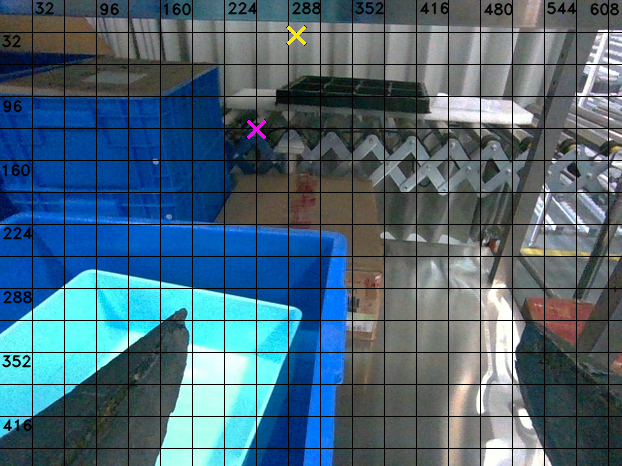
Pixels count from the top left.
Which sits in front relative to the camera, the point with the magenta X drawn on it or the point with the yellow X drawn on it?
point with the magenta X drawn on it

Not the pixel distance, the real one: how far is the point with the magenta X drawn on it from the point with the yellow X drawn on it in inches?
27.0

